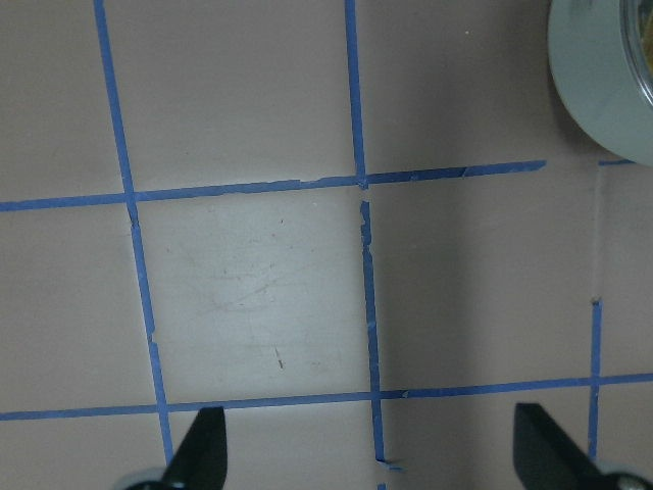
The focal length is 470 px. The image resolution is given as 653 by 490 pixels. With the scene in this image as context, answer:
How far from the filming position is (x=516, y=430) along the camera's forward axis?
0.14 metres

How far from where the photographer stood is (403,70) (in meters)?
0.46

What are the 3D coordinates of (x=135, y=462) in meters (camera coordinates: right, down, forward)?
(-0.226, 0.251, 0.550)

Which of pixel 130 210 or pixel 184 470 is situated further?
pixel 130 210

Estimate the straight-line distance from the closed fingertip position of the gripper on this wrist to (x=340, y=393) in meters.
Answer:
0.38

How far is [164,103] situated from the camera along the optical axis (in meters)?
0.47

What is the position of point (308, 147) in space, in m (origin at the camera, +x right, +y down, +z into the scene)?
(-0.021, -0.100, 0.475)

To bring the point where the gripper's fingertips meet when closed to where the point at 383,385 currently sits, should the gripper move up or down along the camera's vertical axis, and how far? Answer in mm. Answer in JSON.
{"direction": "down", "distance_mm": 96}

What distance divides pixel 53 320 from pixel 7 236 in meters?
0.10

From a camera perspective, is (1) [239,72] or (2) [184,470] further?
(1) [239,72]

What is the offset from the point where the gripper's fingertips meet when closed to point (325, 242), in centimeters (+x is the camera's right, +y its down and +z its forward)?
(-1.6, -6.2, 33.4)

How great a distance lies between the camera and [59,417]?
1.771 feet

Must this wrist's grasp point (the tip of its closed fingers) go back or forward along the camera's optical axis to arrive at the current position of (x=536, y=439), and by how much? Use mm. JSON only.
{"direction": "back", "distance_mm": 32}

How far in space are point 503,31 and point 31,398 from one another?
637mm

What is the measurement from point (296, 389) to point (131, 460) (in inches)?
8.47

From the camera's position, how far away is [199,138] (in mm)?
475

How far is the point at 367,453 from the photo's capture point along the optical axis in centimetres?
54.2

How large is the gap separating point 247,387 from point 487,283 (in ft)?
0.94

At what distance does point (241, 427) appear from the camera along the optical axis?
1.765ft

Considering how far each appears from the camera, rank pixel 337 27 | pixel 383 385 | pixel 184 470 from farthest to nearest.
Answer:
pixel 383 385 > pixel 337 27 > pixel 184 470

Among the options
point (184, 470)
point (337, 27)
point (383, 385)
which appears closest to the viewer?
point (184, 470)

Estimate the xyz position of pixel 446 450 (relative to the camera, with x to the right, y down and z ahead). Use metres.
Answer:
(0.134, 0.232, 0.539)

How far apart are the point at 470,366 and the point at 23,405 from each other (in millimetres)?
506

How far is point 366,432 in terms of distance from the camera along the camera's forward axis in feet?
1.76

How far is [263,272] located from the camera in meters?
0.50

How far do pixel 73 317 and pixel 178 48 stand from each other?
30.6 cm
